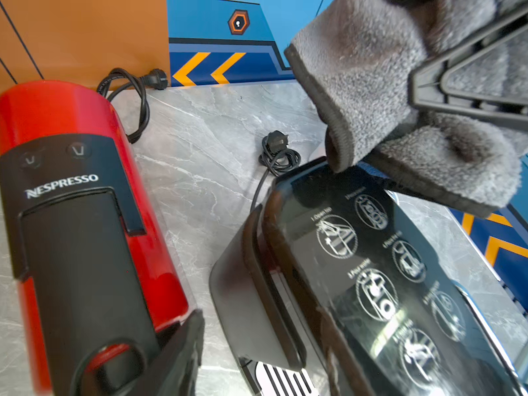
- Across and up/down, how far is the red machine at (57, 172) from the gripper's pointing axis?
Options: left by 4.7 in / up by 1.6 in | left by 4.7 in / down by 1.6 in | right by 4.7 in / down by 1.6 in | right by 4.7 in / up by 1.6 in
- left by 4.7 in / up by 1.6 in
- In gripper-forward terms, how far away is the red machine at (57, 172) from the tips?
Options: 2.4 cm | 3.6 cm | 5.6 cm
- 5.6 cm
